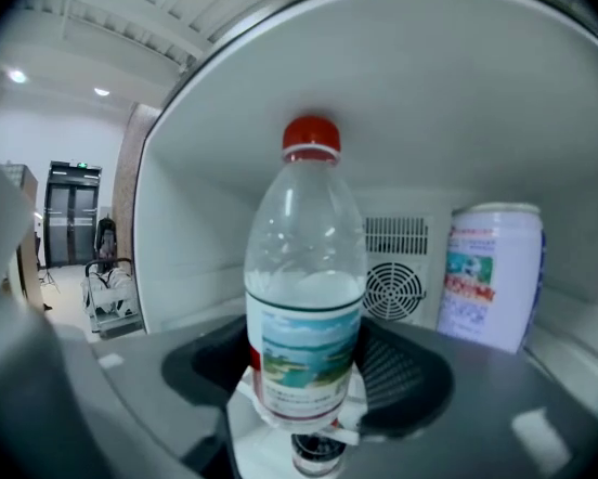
Find the distance between the surface at (365, 222) and the camera. I need it in metres.
0.218
So how far away from us is the surface at (196, 310) in this picture in metres?
0.155
I'd like the distance from the camera to the surface at (179, 156). I need it in metres.
0.116
Estimate the camera's range to the surface at (176, 172). I need it in metres.
0.128
